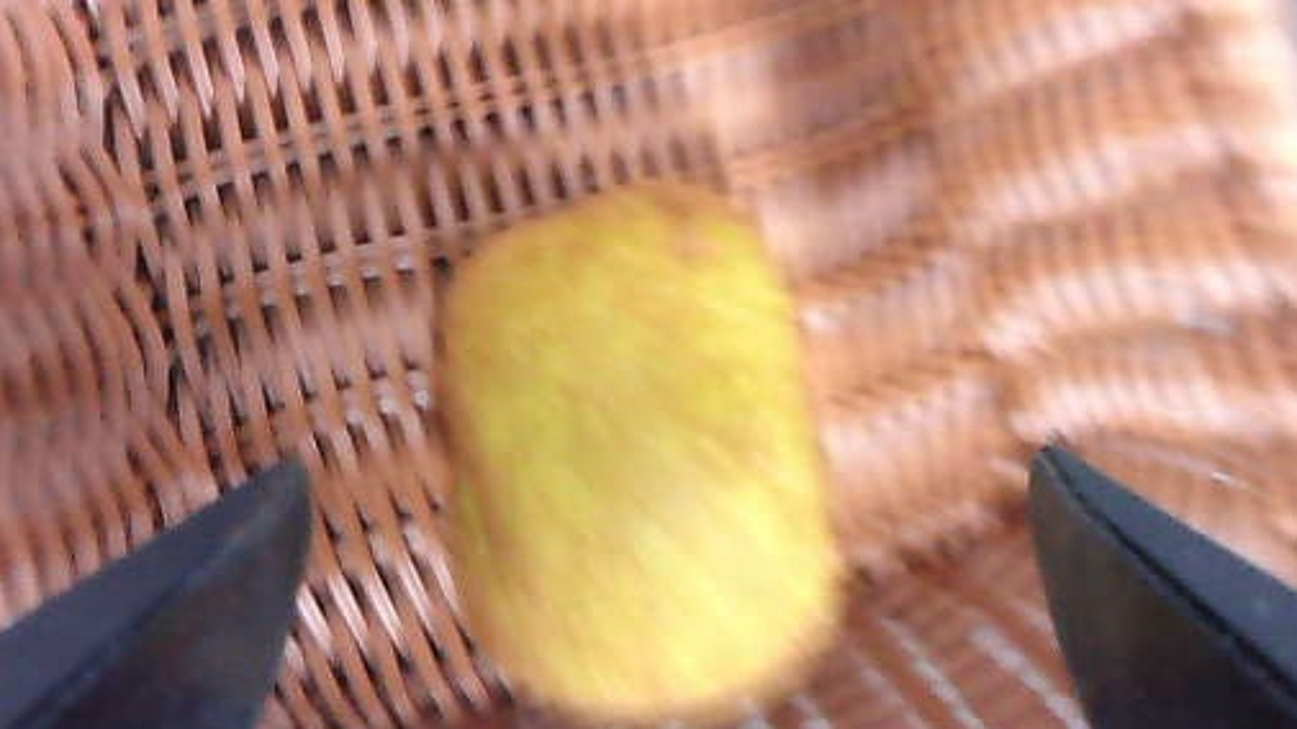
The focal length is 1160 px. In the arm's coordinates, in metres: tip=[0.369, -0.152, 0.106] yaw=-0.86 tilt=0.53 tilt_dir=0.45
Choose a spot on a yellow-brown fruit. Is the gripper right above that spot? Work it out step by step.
Yellow-brown fruit: pixel (635, 450)
Where the gripper would land: (662, 474)
Error right in the picture ≈ -0.003 m
Error up in the picture ≈ 0.003 m
Picture right, in the arm's axes = (cos(yaw), sin(yaw)) = (cos(-0.86), sin(-0.86)) = (0.652, -0.758)
Picture up, in the arm's axes = (-sin(yaw), cos(yaw)) = (0.758, 0.652)
Move = error right × picture right + error up × picture up = -0.003 × (0.652, -0.758) + 0.003 × (0.758, 0.652) = (0.000, 0.004) m
Goal = tip + move = (0.369, -0.152) + (0.000, 0.004) = (0.369, -0.148) m
Distance to move = √(0.000² + 0.004²) = 0.004 m
Lined up (within 0.02 m)? 0.004 < 0.02, so yes
